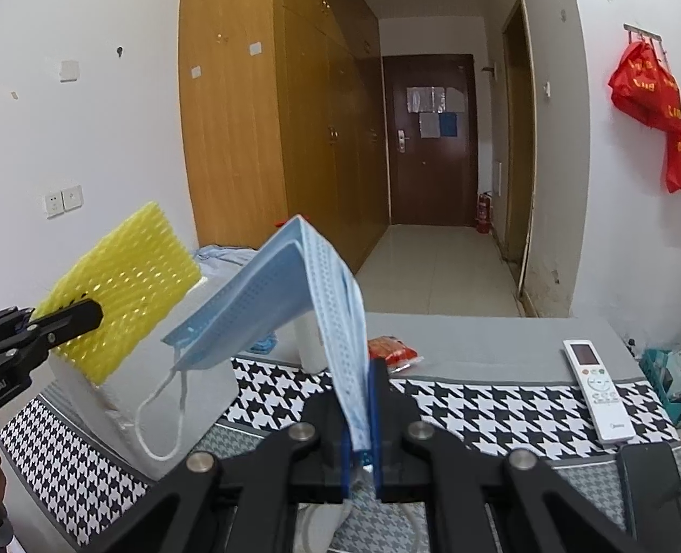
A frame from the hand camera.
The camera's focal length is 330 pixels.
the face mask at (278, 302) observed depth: 14.1 cm
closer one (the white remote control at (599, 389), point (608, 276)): the white remote control at (599, 389)
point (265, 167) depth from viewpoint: 143.2 cm
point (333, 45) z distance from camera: 182.0 cm
